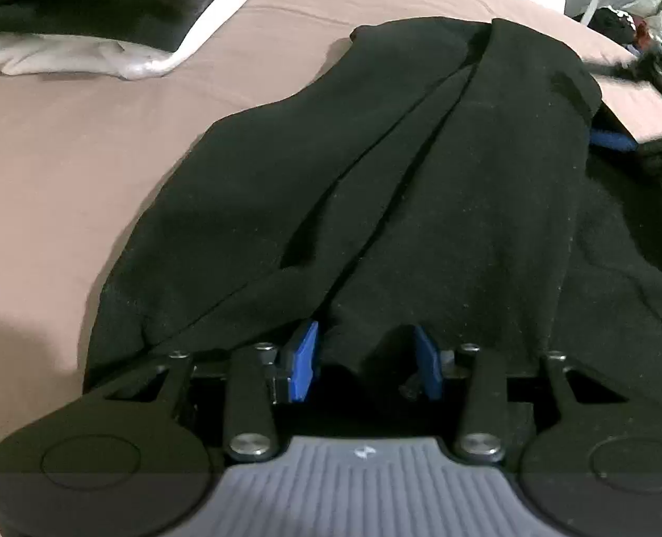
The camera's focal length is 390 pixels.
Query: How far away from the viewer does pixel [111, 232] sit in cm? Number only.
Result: 18.4
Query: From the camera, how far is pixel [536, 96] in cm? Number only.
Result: 21.6
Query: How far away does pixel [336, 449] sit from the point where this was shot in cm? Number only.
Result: 6.3
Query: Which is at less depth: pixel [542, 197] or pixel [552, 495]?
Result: pixel [552, 495]
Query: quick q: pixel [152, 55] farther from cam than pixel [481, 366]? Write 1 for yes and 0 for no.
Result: 1
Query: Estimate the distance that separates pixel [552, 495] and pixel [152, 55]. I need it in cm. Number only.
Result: 32.4
